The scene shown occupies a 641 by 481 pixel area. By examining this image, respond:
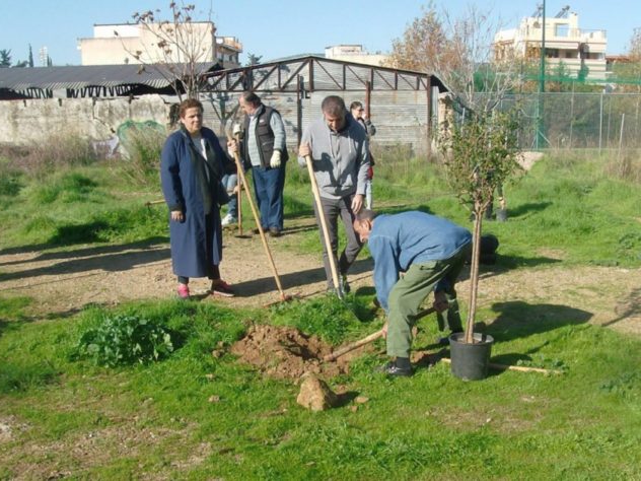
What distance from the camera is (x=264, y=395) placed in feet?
16.7

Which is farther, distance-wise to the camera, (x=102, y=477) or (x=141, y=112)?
(x=141, y=112)

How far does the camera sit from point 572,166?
56.0ft

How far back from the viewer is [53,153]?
19.7m

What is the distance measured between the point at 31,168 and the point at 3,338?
13.0 m

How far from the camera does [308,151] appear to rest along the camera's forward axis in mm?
6777

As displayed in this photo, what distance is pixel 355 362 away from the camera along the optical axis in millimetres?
5615

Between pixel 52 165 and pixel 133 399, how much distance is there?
49.9ft

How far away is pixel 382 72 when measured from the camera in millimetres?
25683

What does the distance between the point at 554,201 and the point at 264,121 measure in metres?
5.49

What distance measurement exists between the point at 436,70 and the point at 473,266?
23.1 m

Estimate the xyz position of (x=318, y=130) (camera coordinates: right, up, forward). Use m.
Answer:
(-0.01, 1.01, 7.00)

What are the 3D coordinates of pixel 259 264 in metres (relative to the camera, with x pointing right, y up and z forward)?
(-0.73, -0.28, 9.04)

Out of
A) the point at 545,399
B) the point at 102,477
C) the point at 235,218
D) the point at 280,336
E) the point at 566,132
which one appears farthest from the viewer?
the point at 566,132

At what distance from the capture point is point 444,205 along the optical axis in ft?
41.6

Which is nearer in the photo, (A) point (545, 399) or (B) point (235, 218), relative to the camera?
(A) point (545, 399)

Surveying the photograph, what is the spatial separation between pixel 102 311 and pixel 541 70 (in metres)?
20.7

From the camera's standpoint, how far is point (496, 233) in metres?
10.4

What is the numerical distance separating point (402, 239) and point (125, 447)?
2.23m

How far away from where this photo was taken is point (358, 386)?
17.1ft

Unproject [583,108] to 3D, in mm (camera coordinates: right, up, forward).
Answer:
(8037, 4042, 23324)

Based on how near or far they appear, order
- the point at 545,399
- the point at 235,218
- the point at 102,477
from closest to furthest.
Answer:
the point at 102,477, the point at 545,399, the point at 235,218

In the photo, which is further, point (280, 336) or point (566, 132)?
point (566, 132)
